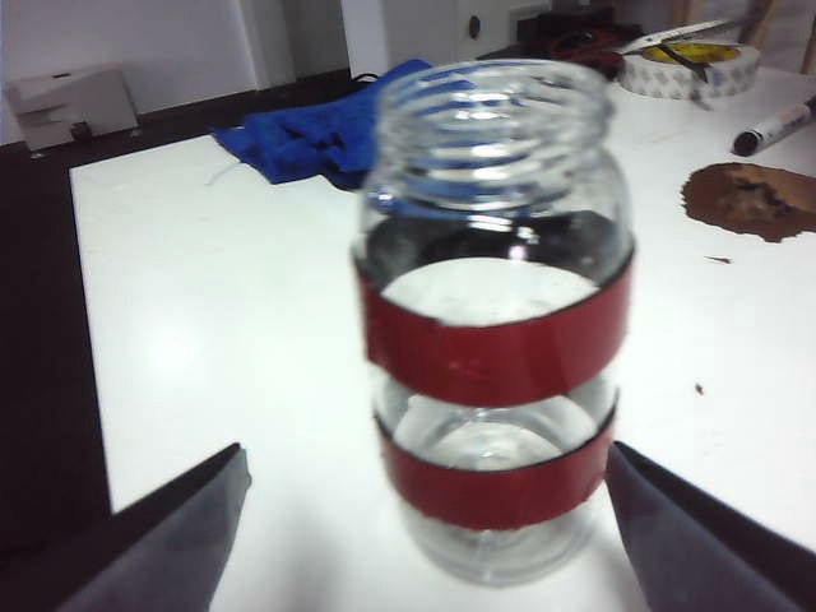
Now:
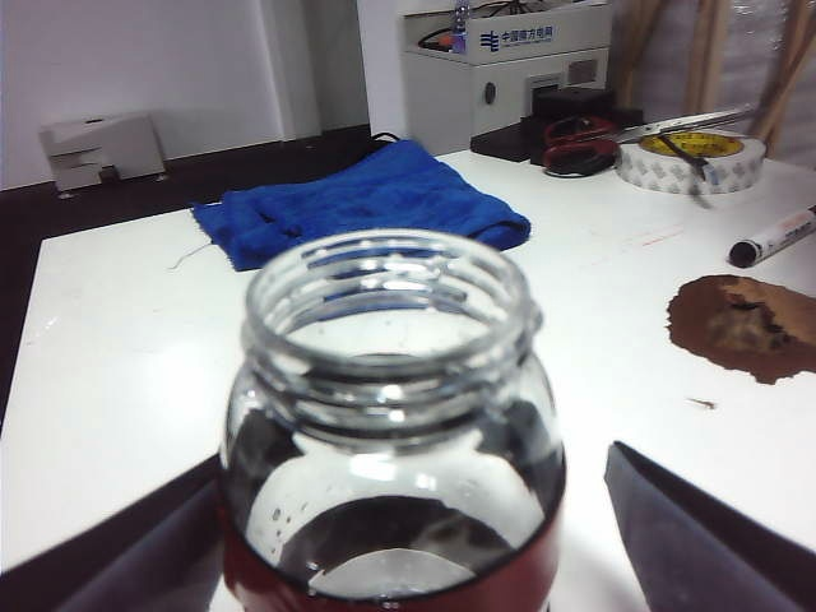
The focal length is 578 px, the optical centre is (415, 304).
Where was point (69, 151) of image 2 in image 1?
[37, 108]
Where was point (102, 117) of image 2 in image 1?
[70, 71]
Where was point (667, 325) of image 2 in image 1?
[683, 204]
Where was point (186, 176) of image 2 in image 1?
[162, 130]
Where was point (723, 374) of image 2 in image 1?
[735, 237]
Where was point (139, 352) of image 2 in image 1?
[201, 252]
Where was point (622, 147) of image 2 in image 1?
[626, 58]
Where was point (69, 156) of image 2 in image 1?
[37, 113]
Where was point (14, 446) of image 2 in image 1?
[108, 329]
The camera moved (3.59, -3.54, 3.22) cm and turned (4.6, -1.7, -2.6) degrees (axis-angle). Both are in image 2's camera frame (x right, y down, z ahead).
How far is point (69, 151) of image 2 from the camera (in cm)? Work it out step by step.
Same point in image 1: (37, 108)
Lens distortion: small
With the camera's turn undone = (37, 108) rotated by (-4.6, 1.7, 2.6) degrees = (78, 146)
Disparity in x = 78 − 69 = 9 px, too small to triangulate
Depth ≈ 315.9 cm
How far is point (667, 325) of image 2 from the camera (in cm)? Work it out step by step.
Same point in image 1: (683, 204)
Lens distortion: small
With the camera's turn undone = (683, 204) rotated by (-4.6, 1.7, 2.6) degrees = (705, 263)
Disparity in y = 263 − 325 = -62 px
Pixels from centre = 263 − 304 = -41 px
Depth = (focal length × move down − pixels from centre × move ahead) / disparity = (578 × (-3.54) − (-41) × 3.22) / (-62) = (-2046.12 − (-132.02)) / (-62) = -1914.1 / (-62) = 30.9 cm
